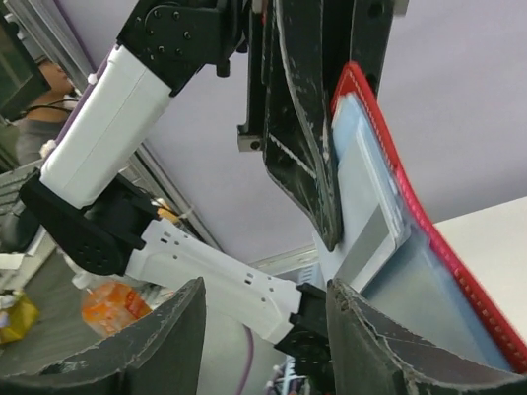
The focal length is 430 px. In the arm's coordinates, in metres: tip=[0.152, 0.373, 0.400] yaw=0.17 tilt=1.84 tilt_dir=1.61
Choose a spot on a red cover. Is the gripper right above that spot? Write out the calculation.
Red cover: pixel (522, 360)
Spot straight below the gripper: below the picture
Gap right in the picture: about 0.068 m
Gap up in the picture: about -0.024 m (as if seen from straight overhead; perspective puts the point's pixel above the landing spot)
Picture right, in the arm's axes = (cos(yaw), sin(yaw)) = (cos(0.17), sin(0.17)) = (0.986, 0.169)
Picture up, in the arm's axes = (-sin(yaw), cos(yaw)) = (-0.169, 0.986)
Move = gap right * picture right + gap up * picture up = 0.068 * (0.986, 0.169) + (-0.024) * (-0.169, 0.986) = (0.071, -0.012) m
Target = tip + move = (0.152, 0.373) + (0.071, -0.012) = (0.223, 0.361) m
Length of the move = sqrt(0.071^2 + (-0.012)^2) = 0.072 m
Lined up (within 0.02 m)? 0.072 >= 0.02, so no
